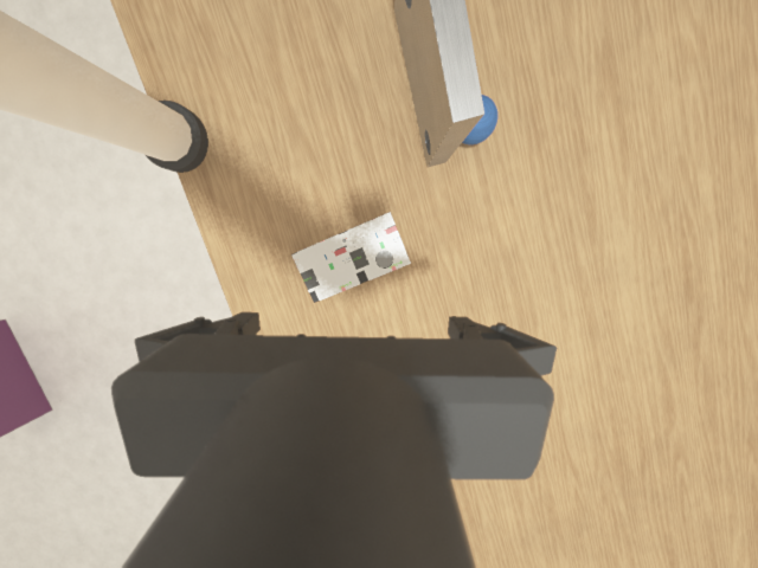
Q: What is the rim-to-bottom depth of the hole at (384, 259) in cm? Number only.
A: 2.2
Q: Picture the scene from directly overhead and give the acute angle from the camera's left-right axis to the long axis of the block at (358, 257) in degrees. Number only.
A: 23
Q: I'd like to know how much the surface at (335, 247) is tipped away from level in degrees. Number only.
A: 0
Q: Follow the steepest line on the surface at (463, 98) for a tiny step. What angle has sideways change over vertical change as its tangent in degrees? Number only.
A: 90
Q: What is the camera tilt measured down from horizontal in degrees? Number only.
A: 80
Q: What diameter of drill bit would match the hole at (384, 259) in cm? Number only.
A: 2.6
